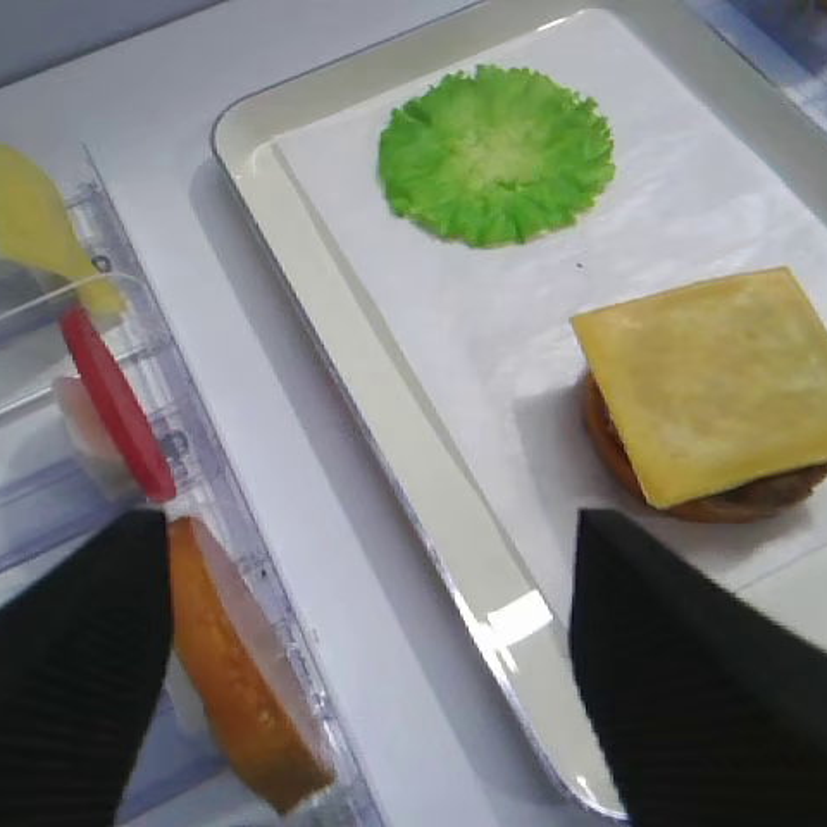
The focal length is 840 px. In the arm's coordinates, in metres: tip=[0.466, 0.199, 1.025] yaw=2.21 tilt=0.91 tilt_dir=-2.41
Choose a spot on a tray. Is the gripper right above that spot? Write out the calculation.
Tray: pixel (510, 593)
Where the gripper would land: (436, 747)
Offset right in the image: about 0.030 m
Offset up in the image: about 0.051 m
Image right, in the arm's axes = (cos(yaw), sin(yaw)) = (cos(2.21), sin(2.21)) = (-0.597, 0.803)
Image up, in the arm's axes = (-sin(yaw), cos(yaw)) = (-0.803, -0.597)
Move = offset right * image right + offset up * image up = 0.030 * (-0.597, 0.803) + 0.051 * (-0.803, -0.597) = (-0.059, -0.006) m
Goal = tip + move = (0.466, 0.199) + (-0.059, -0.006) = (0.407, 0.193) m
Length of the move = sqrt((-0.059)^2 + (-0.006)^2) = 0.059 m
Lined up (within 0.02 m)? 0.059 >= 0.02, so no
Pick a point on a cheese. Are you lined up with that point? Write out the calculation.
Cheese: pixel (729, 386)
Where the gripper would land: (436, 747)
Offset right in the image: about 0.112 m
Offset up in the image: about 0.112 m
Image right, in the arm's axes = (cos(yaw), sin(yaw)) = (cos(2.21), sin(2.21)) = (-0.597, 0.803)
Image up, in the arm's axes = (-sin(yaw), cos(yaw)) = (-0.803, -0.597)
Move = offset right * image right + offset up * image up = 0.112 * (-0.597, 0.803) + 0.112 * (-0.803, -0.597) = (-0.157, 0.023) m
Goal = tip + move = (0.466, 0.199) + (-0.157, 0.023) = (0.309, 0.222) m
Length of the move = sqrt((-0.157)^2 + 0.023^2) = 0.159 m
Lined up (within 0.02 m)? 0.159 >= 0.02, so no
